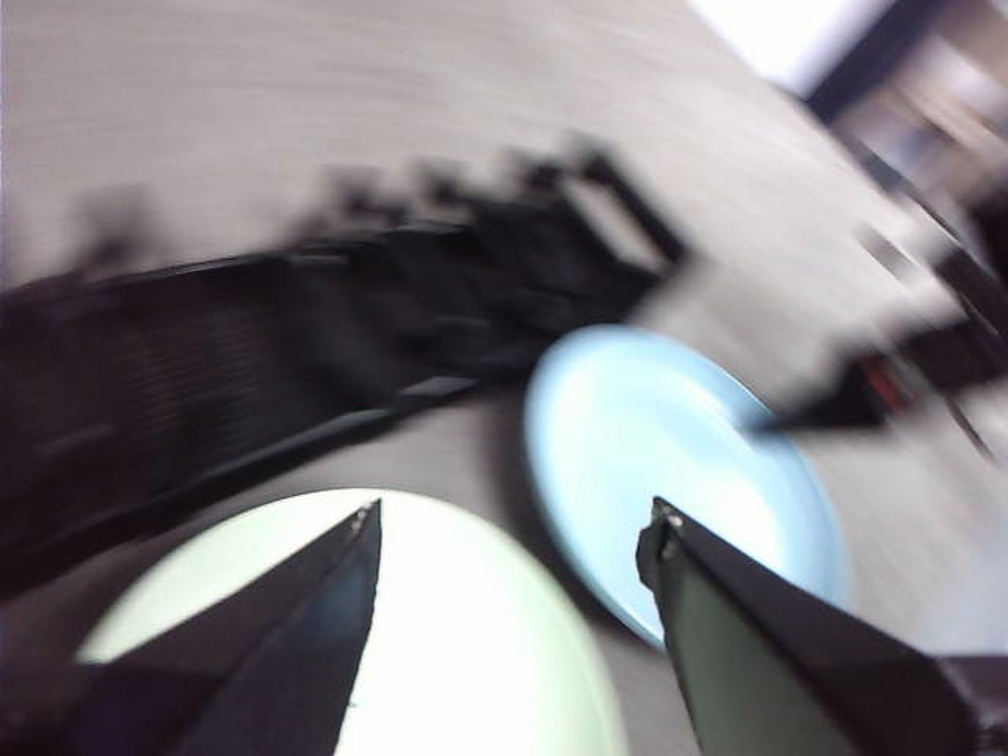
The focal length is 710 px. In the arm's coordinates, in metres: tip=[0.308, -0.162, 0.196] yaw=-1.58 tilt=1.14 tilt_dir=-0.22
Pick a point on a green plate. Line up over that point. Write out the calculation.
Green plate: pixel (474, 632)
Going straight down, the gripper lands: below the image
Error right in the image ≈ 0.061 m
Error up in the image ≈ 0.062 m
Image right, in the arm's axes = (cos(yaw), sin(yaw)) = (cos(-1.58), sin(-1.58)) = (-0.009, -1.000)
Image up, in the arm's axes = (-sin(yaw), cos(yaw)) = (1.000, -0.009)
Move = error right · image right + error up · image up = 0.061 · (-0.009, -1.000) + 0.062 · (1.000, -0.009) = (0.061, -0.062) m
Goal = tip + move = (0.308, -0.162) + (0.061, -0.062) = (0.369, -0.224) m
Distance to move = √(0.061² + (-0.062)²) = 0.087 m
Lined up before moving (within 0.02 m)? 0.087 ≥ 0.02, so no
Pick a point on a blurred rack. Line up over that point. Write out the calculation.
Blurred rack: pixel (317, 348)
Going straight down, the gripper lands: below the image
Error right in the image ≈ -0.035 m
Error up in the image ≈ 0.180 m
Image right, in the arm's axes = (cos(yaw), sin(yaw)) = (cos(-1.58), sin(-1.58)) = (-0.009, -1.000)
Image up, in the arm's axes = (-sin(yaw), cos(yaw)) = (1.000, -0.009)
Move = error right · image right + error up · image up = -0.035 · (-0.009, -1.000) + 0.180 · (1.000, -0.009) = (0.180, 0.033) m
Goal = tip + move = (0.308, -0.162) + (0.180, 0.033) = (0.488, -0.129) m
Distance to move = √(0.180² + 0.033²) = 0.183 m
Lined up before moving (within 0.02 m)? 0.183 ≥ 0.02, so no
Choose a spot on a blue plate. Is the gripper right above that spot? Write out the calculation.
Blue plate: pixel (662, 443)
Going straight down, the gripper lands: below the image
Error right in the image ≈ 0.179 m
Error up in the image ≈ 0.199 m
Image right, in the arm's axes = (cos(yaw), sin(yaw)) = (cos(-1.58), sin(-1.58)) = (-0.009, -1.000)
Image up, in the arm's axes = (-sin(yaw), cos(yaw)) = (1.000, -0.009)
Move = error right · image right + error up · image up = 0.179 · (-0.009, -1.000) + 0.199 · (1.000, -0.009) = (0.197, -0.181) m
Goal = tip + move = (0.308, -0.162) + (0.197, -0.181) = (0.505, -0.343) m
Distance to move = √(0.197² + (-0.181)²) = 0.268 m
Lined up (within 0.02 m)? 0.268 ≥ 0.02, so no
